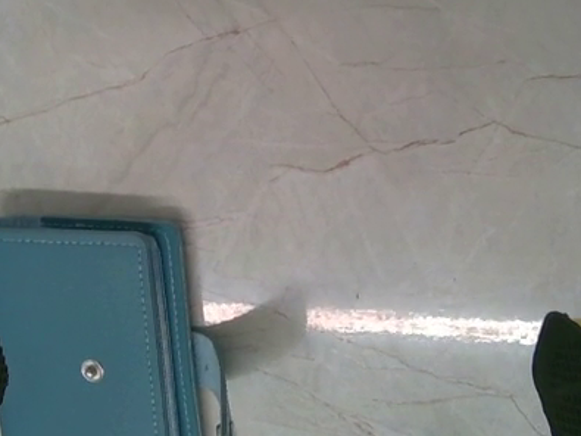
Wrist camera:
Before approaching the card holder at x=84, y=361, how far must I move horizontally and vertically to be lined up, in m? Getting the TCP in line with the card holder at x=84, y=361 takes 0.065 m left and 0.090 m down.
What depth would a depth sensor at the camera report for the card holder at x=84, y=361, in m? The card holder at x=84, y=361 sits 0.205 m from the camera.
